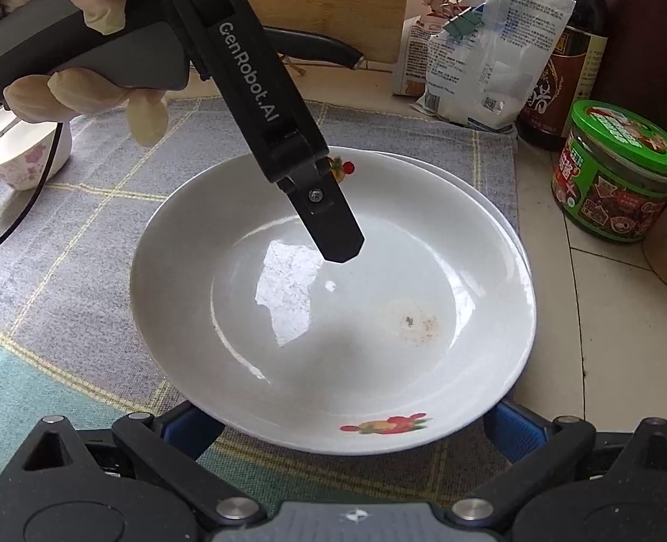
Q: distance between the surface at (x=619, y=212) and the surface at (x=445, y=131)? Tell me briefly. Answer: My estimate is 16.7 centimeters.
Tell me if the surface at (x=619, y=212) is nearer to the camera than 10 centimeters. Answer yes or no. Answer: No.
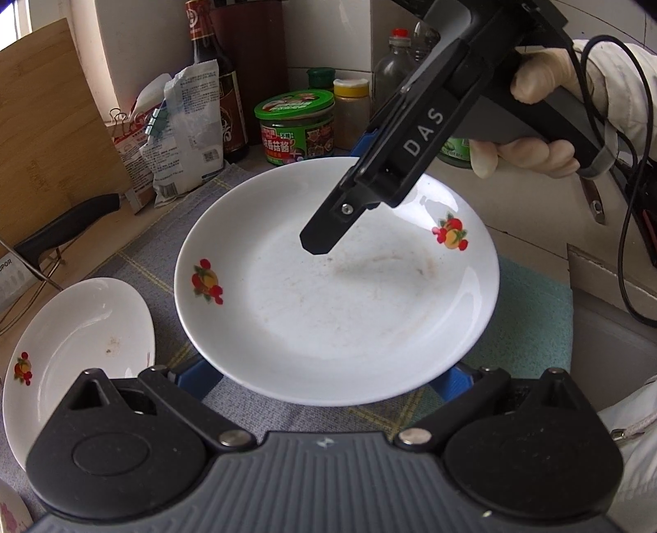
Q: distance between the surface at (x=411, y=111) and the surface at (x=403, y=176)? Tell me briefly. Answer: My estimate is 2.4 centimeters.
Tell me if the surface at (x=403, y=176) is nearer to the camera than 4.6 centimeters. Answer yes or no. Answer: No.
